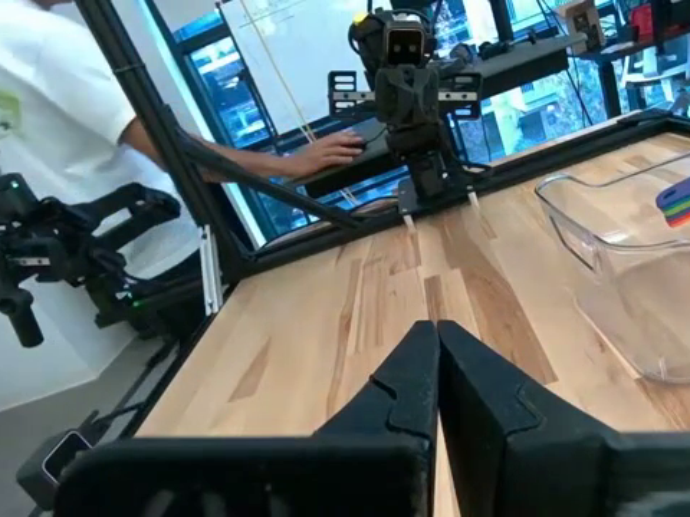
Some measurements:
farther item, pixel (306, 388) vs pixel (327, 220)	Pixel (327, 220)
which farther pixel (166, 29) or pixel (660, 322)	Pixel (166, 29)
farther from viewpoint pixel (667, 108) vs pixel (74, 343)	Pixel (74, 343)
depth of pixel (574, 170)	26.7 inches
